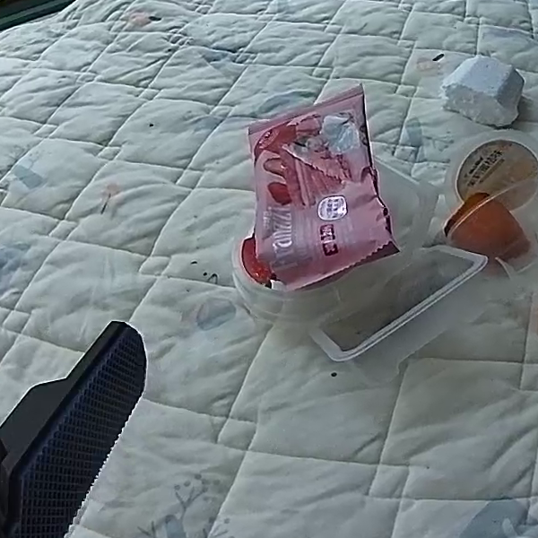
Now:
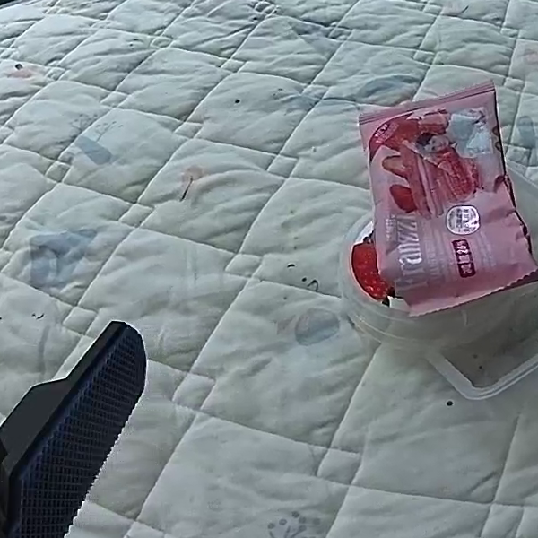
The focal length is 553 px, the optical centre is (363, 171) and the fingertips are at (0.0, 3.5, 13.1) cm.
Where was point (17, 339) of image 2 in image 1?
out of view
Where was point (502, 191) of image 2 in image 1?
[367, 180]
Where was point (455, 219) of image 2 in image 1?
[325, 208]
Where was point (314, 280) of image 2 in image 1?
[213, 274]
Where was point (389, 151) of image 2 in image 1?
[270, 154]
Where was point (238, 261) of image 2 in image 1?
[150, 262]
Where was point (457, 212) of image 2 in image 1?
[328, 201]
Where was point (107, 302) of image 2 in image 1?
[38, 304]
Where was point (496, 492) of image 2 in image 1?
[381, 453]
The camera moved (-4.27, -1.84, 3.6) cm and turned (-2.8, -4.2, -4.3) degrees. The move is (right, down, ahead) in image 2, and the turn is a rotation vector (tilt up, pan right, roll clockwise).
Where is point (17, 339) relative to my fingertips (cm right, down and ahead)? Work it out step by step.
Same point in image 1: out of view, so can't triangulate
Estimated depth ~ 24.4 cm
Right of the camera ~ -18.5 cm
Down from the camera ~ 9.0 cm
From the fingertips = (right, down, depth) - fingertips = (-18.5, 9.0, 24.4) - (0.0, 3.5, 13.1) = (-18.5, 5.5, 11.3) cm
Between the fingers? no
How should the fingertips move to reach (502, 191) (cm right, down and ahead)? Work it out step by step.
Same point in image 1: (367, 180)
Lens distortion: small
Corrected for the turn = (367, 180) rotated by (2.8, 4.2, 4.3) degrees = (408, 155)
Disparity in x = 408 - 502 = -94 px
Pixels from centre = 408 - 363 = 45 px
Depth = (focal length * move right - pixels from centre * move ahead) / disparity = (553 * (-4.27) - 45 * 3.6) / (-94) = (-2361.31 - 162) / (-94) = -2523.31 / (-94) = 26.8 cm
Right of the camera ~ 6.9 cm
Down from the camera ~ 1.0 cm
From the fingertips = (right, down, depth) - fingertips = (6.9, 1.0, 26.8) - (0.0, 3.5, 13.1) = (6.9, -2.5, 13.7) cm
Between the fingers? no
